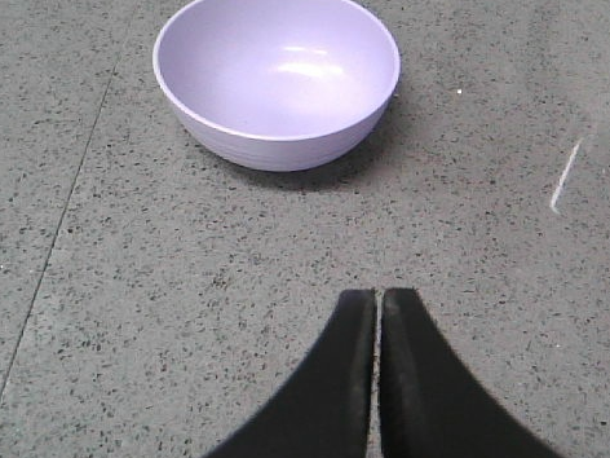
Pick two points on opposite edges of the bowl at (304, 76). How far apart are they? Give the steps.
True size ≈ 12.7 cm
Edges: (157, 76), (397, 76)
Size in pixels = 397 − 157 = 240 px
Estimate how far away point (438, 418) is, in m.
0.076
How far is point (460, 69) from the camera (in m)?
0.459
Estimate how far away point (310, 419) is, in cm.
7.5
